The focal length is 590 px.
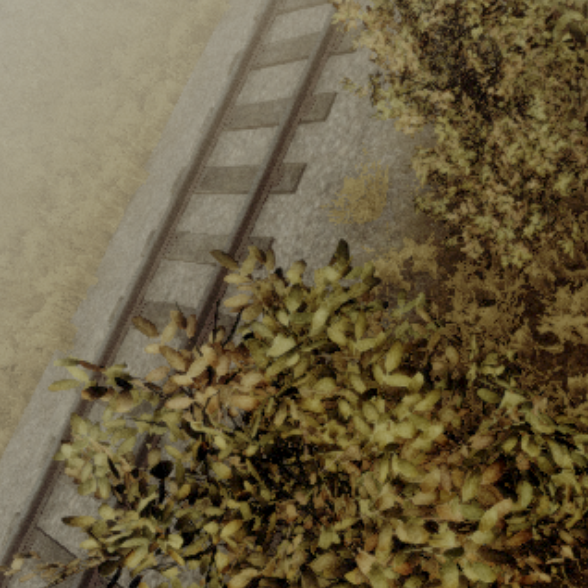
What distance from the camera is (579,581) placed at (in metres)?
4.11

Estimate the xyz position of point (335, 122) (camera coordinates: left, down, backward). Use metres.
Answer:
(-0.58, -2.04, -7.59)

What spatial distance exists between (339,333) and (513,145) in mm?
2156

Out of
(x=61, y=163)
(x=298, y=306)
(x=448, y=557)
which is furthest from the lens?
(x=61, y=163)

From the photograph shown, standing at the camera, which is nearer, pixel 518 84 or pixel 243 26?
pixel 518 84

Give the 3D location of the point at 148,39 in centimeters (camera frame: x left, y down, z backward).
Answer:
(276, -504, -1351)

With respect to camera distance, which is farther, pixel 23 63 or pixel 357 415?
pixel 23 63

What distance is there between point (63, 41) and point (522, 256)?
13.9 m

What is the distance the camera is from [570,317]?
15.3ft

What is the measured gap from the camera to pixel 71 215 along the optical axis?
11641 mm

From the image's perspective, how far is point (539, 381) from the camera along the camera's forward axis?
509 cm

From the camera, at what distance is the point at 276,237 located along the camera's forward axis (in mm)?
7282

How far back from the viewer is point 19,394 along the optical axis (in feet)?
34.1

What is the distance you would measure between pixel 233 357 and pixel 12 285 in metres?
10.3

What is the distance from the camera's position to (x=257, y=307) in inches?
131

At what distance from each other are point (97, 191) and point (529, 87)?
29.2 feet

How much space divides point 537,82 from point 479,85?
839mm

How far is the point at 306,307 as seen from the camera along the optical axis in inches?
132

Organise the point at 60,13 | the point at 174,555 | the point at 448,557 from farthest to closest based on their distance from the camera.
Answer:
the point at 60,13
the point at 174,555
the point at 448,557

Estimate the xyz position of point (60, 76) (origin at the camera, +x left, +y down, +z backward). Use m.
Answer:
(5.05, -4.74, -15.19)

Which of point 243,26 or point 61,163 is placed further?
point 61,163

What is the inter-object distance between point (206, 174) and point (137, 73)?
18.6ft

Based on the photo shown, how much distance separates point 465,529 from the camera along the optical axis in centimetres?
266
